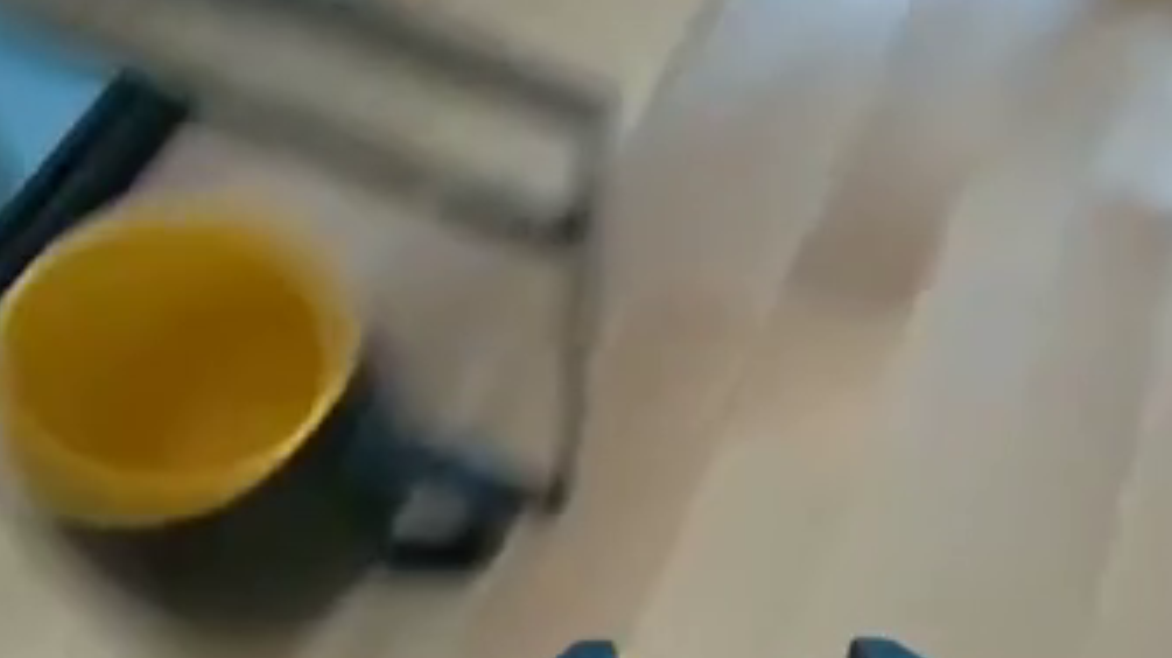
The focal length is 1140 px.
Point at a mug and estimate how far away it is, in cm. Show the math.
Location: (180, 397)
Endpoints: (227, 550), (282, 229)
Size in pixels = sqrt((282 - 227)^2 + (550 - 229)^2) = 326 px
True size: about 8.4 cm
Distance from the camera = focal length * true size / size in pixels = 1140 * 8.4 / 326 = 29.4 cm
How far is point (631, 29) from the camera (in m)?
0.481
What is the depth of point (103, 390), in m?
0.302
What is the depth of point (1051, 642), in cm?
37.3
